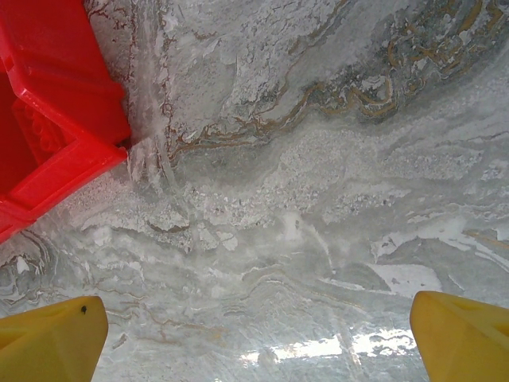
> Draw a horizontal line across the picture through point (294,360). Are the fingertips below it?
no
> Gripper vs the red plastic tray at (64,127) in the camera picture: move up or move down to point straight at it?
up
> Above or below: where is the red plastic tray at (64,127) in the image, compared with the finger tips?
above
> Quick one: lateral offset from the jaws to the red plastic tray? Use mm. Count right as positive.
-115
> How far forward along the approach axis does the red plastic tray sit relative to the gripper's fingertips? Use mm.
114
